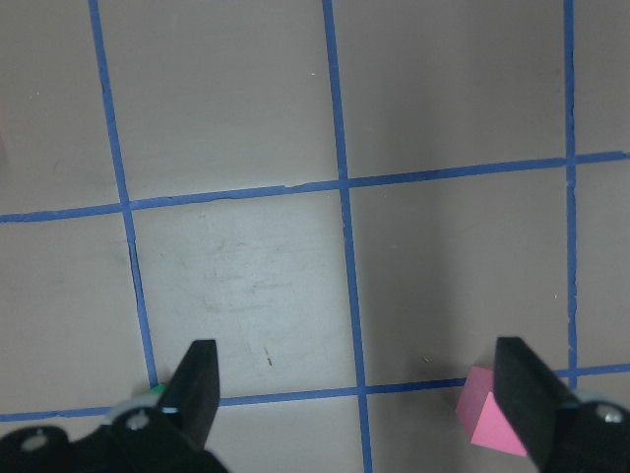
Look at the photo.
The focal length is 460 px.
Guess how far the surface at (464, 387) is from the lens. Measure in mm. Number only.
509
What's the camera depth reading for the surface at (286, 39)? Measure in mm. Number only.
473
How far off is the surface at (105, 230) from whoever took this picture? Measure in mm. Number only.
499
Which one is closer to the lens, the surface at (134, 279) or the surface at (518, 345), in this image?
surface at (518, 345)
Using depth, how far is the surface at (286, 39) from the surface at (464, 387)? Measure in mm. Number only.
421
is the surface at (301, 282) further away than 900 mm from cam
No
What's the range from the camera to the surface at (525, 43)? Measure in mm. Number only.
471
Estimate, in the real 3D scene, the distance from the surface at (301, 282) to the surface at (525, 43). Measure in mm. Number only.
342
